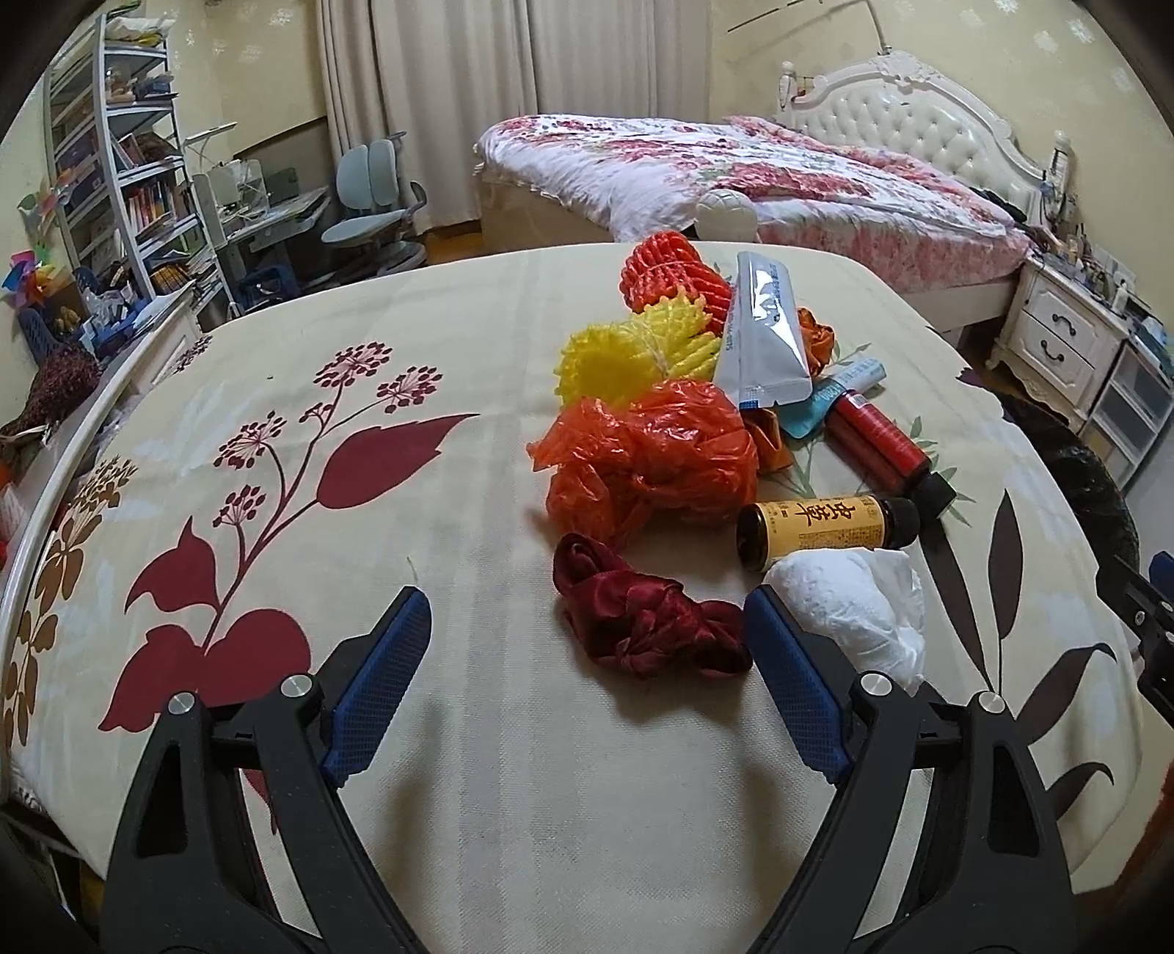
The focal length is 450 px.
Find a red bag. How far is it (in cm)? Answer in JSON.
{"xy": [679, 448], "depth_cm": 13.7}
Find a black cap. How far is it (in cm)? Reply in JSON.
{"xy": [931, 494], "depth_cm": 14.4}
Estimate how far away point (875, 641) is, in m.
0.091
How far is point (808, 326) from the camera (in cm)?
19.8
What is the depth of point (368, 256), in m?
2.108
